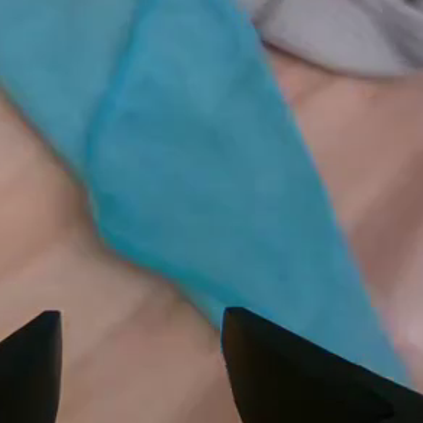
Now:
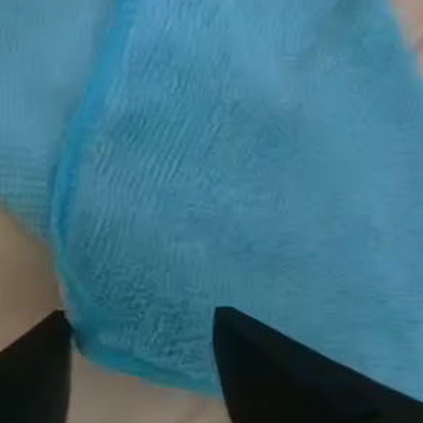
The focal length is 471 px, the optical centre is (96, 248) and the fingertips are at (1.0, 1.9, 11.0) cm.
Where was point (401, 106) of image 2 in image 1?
[282, 131]
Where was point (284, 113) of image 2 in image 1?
[219, 124]
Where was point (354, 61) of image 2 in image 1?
[255, 100]
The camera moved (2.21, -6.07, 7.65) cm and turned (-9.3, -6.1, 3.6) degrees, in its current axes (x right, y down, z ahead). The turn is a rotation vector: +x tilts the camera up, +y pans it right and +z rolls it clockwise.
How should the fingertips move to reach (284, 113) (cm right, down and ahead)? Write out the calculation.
Same point in image 1: (219, 124)
Lens distortion: small
Corrected for the turn = (219, 124) rotated by (9.3, 6.1, -3.6) degrees = (272, 22)
Parallax in y = 22 - 113 = -91 px
Pixels from centre = 22 - 248 = -226 px
Depth = (focal length · move down - pixels from centre · move ahead) / parallax = (471 · (-6.07) - (-226) · 7.65) / (-91) = (-2858.97 - (-1728.9)) / (-91) = -1130.07 / (-91) = 12.4 cm
Right of the camera = (x - centre x) · depth / focal length = (284 - 96) · 12.4 / 471 = 4.9 cm
Down from the camera = (y - centre y) · depth / focal length = (113 - 248) · 12.4 / 471 = -3.6 cm
From the fingertips = (right, down, depth) - fingertips = (4.9, -3.6, 12.4) - (1.0, 1.9, 11.0) = (3.9, -5.5, 1.4) cm
Between the fingers? no
